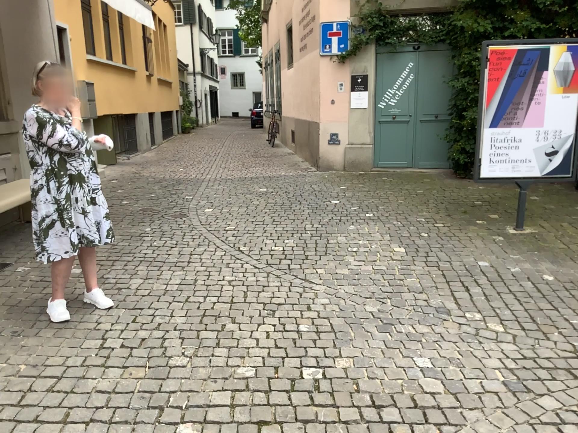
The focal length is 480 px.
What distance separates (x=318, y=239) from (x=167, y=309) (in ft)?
6.87

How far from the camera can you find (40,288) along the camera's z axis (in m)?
3.59

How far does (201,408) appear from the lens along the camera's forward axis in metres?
2.24

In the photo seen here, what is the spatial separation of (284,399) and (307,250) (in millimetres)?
2397

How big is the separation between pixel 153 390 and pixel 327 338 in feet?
3.57

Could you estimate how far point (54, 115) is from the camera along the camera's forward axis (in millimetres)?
2818

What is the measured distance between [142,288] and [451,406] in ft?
7.66

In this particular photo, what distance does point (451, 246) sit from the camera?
472 centimetres

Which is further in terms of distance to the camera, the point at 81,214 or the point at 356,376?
the point at 81,214

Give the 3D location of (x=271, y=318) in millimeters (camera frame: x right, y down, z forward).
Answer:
(-89, 680, 3213)

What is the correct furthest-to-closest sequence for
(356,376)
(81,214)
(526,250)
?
1. (526,250)
2. (81,214)
3. (356,376)

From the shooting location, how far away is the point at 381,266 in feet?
13.8

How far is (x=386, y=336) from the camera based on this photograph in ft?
9.83

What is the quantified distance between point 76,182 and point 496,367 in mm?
2695

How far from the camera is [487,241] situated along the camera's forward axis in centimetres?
486

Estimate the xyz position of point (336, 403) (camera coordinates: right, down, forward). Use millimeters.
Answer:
(252, 902, 2307)

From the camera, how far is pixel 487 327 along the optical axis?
3.14 meters

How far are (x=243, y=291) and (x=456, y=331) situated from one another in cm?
154

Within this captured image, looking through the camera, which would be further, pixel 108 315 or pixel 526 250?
pixel 526 250

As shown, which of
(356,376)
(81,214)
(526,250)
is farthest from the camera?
(526,250)

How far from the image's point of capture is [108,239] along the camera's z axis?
10.4 ft

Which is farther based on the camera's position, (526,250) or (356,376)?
(526,250)

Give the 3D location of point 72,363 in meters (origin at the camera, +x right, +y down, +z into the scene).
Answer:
(-1.14, 0.79, 2.59)
